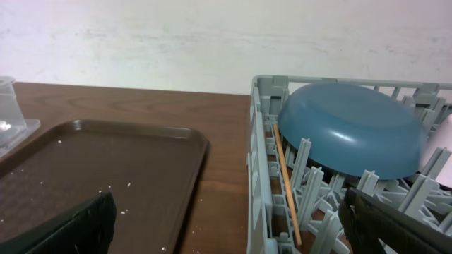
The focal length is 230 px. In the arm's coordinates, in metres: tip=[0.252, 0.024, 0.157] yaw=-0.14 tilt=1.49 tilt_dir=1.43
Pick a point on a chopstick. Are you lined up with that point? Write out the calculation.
Chopstick: pixel (284, 176)
Where the gripper would land if it went straight down: below the picture
Error right in the picture ≈ 0.084 m
Error up in the picture ≈ 0.180 m
Picture right, in the arm's axes = (cos(yaw), sin(yaw)) = (cos(-0.14), sin(-0.14)) = (0.990, -0.140)
Picture up, in the arm's axes = (-sin(yaw), cos(yaw)) = (0.140, 0.990)
Move = error right * picture right + error up * picture up = 0.084 * (0.990, -0.140) + 0.180 * (0.140, 0.990) = (0.108, 0.166) m
New position = tip + move = (0.252, 0.024) + (0.108, 0.166) = (0.360, 0.190) m
Distance to move = sqrt(0.108^2 + 0.166^2) = 0.198 m
Lined up (within 0.02 m)? 0.198 >= 0.02, so no
